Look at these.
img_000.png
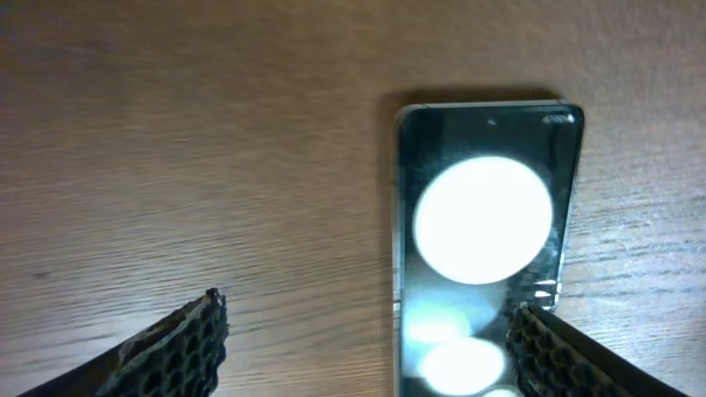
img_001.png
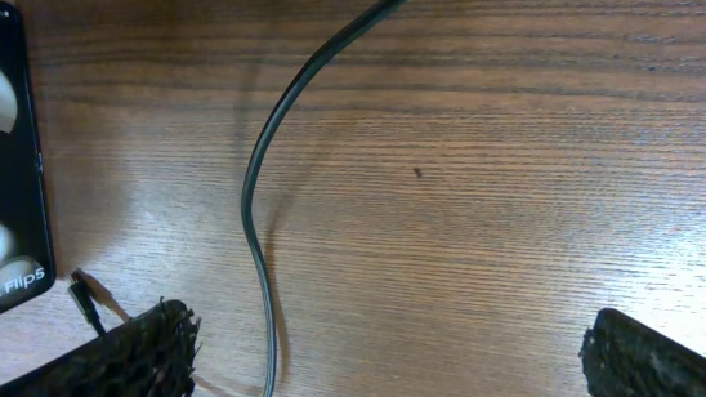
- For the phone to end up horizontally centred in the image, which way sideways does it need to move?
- Right.
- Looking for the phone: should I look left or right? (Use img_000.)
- Right.
